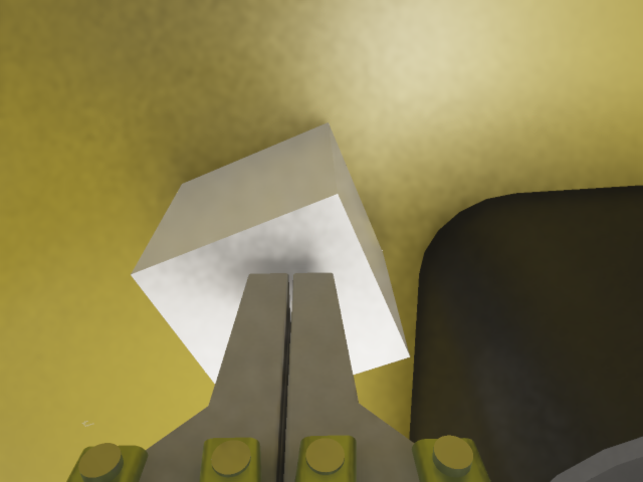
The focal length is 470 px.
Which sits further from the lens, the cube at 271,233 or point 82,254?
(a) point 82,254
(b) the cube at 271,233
a
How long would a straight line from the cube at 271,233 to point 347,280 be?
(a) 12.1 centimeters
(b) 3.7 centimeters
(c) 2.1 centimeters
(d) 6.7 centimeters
c
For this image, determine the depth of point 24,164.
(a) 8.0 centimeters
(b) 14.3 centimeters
b
